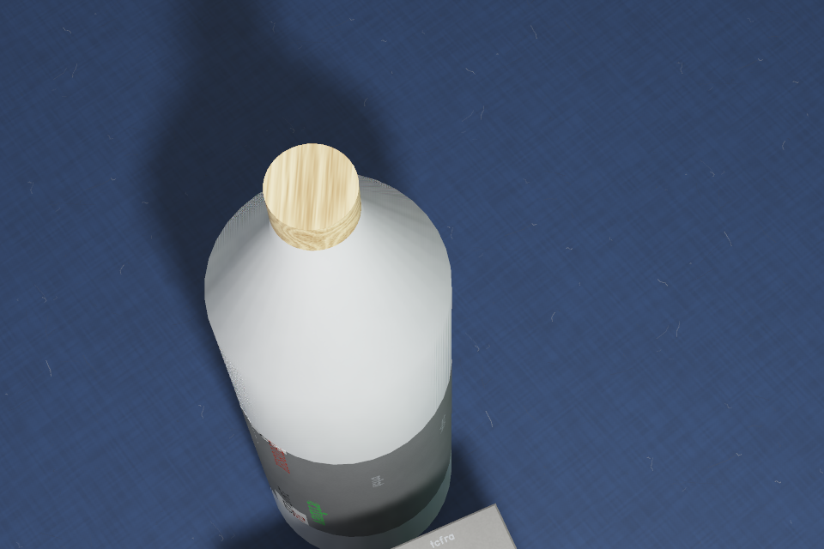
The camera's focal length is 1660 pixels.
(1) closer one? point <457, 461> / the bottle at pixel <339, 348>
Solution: The bottle at pixel <339, 348>
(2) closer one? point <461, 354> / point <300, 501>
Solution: Point <300, 501>
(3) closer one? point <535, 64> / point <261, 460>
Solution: Point <261, 460>
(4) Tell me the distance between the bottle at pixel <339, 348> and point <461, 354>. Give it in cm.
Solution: Approximately 27.2 cm
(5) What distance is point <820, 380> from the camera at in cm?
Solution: Approximately 81.8 cm
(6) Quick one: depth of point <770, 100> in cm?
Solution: Approximately 87.9 cm
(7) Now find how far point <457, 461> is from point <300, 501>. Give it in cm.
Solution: Approximately 11.4 cm
